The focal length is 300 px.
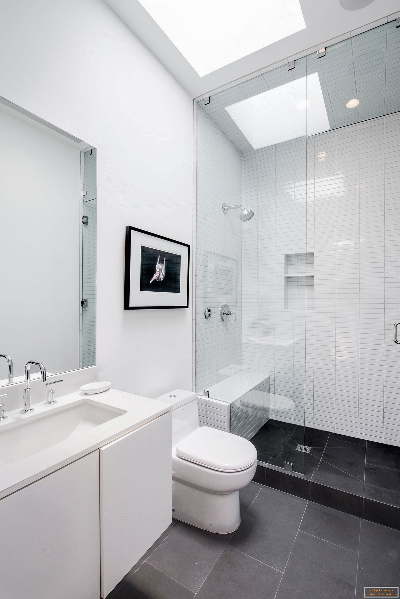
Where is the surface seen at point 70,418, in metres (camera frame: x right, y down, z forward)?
(-0.53, 0.49, 1.21)

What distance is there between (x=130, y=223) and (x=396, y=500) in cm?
216

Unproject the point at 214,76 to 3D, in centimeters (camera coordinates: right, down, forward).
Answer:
(10, -154, 205)

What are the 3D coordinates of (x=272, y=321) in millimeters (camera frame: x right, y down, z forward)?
(525, 159, 2133)

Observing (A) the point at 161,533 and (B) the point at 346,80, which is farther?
(B) the point at 346,80

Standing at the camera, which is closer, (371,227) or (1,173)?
(1,173)

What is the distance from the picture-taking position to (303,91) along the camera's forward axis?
6.57 ft

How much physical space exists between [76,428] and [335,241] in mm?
2420

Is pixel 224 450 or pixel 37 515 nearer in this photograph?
pixel 37 515

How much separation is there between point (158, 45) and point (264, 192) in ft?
3.62

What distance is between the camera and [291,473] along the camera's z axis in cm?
191

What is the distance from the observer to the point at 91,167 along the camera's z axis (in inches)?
56.5

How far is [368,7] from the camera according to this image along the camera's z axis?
158cm

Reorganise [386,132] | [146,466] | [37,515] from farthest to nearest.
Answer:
[386,132] → [146,466] → [37,515]

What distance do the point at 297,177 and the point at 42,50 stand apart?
1.60m

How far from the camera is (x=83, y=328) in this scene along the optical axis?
141 cm

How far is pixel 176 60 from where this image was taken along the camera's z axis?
1.89 meters

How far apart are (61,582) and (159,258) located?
1.49 m

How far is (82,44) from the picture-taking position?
1.40 meters

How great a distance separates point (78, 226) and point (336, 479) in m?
2.09

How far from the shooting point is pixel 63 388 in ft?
4.27

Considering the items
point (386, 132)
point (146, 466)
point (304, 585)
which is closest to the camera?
point (146, 466)

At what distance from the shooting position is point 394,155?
234 centimetres
